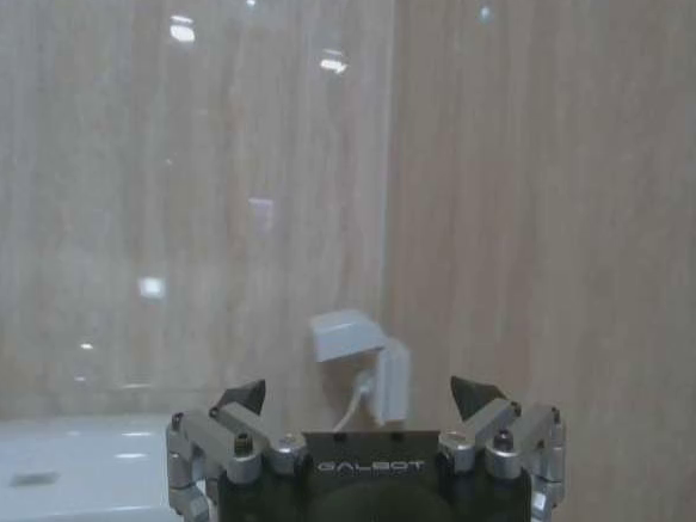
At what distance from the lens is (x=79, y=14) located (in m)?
0.598

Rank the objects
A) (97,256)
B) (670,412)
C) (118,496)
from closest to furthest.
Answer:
(670,412)
(118,496)
(97,256)

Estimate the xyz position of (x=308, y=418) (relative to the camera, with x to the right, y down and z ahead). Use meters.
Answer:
(-0.064, 0.194, 0.629)

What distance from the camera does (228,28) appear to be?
642 mm

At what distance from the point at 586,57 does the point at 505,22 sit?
0.430 feet

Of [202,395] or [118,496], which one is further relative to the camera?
[202,395]

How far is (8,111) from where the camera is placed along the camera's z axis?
570 mm

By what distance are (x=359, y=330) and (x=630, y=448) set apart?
1.183 feet

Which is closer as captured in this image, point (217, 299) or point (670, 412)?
point (670, 412)

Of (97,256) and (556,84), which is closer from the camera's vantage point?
(556,84)

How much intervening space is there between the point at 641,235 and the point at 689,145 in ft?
0.165

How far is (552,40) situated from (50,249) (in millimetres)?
683

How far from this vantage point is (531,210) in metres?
0.381

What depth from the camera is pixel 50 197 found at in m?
0.576

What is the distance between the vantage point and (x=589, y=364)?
1.010 feet

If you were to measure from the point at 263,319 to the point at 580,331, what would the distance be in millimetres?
452

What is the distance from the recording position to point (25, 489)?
0.316 m

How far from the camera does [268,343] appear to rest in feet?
2.050

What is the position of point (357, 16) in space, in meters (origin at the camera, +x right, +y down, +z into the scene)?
(0.018, -0.323, 0.686)

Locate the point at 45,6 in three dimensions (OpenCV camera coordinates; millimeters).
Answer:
(-459, -290, 588)

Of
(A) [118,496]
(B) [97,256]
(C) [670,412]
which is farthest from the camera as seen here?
(B) [97,256]

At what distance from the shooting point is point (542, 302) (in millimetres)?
362

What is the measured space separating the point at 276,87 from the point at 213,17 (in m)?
0.132
